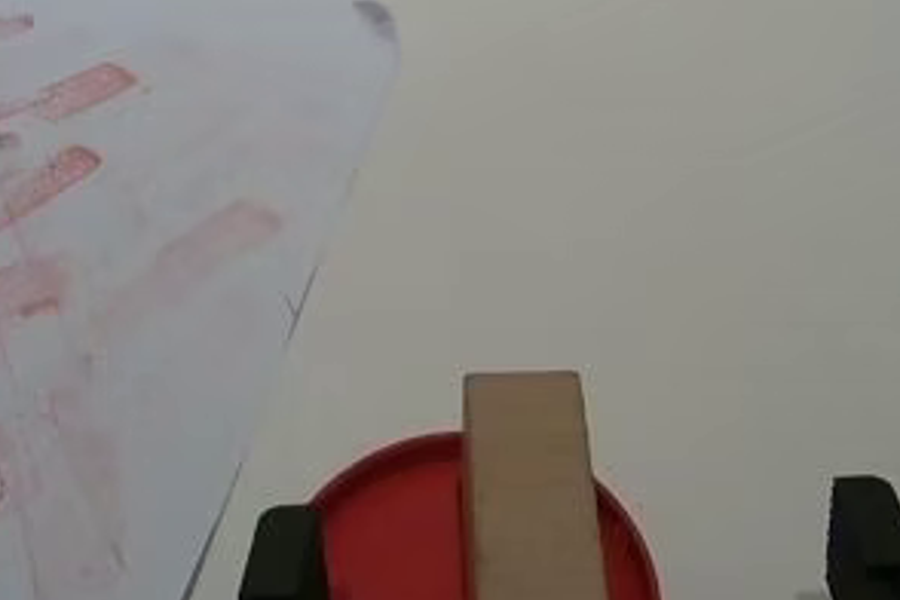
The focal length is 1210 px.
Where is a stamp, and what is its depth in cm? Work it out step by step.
Location: (540, 540)
Edge pixels: (468, 557), (600, 550)
Size in pixels = √((600 - 468)² + (557 - 550)²) = 132 px
Actual size ≈ 1.8 cm
Distance from the camera = focal length × actual size / size in pixels = 1210 × 1.8 / 132 = 16.5 cm
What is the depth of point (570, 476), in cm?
17.6
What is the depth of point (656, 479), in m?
0.222
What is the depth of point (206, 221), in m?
0.251
